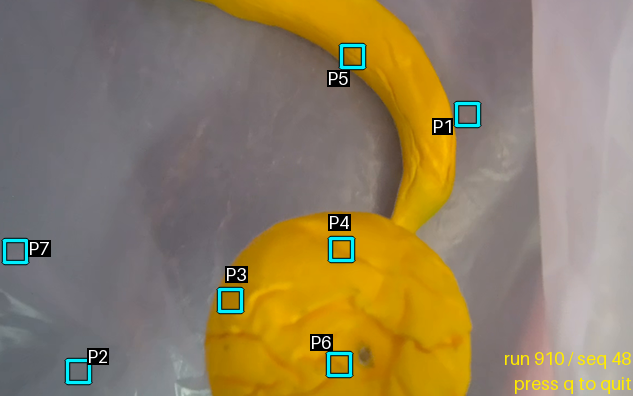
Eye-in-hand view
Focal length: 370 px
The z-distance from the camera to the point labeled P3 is 74 millimeters.
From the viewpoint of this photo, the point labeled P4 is 74 millimeters away.
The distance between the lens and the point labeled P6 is 66 millimeters.
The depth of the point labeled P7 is 180 millimeters.
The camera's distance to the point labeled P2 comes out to 180 millimeters.
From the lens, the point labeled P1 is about 193 millimeters away.
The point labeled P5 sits 170 millimeters from the camera.
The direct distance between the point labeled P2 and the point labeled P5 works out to 190 millimeters.
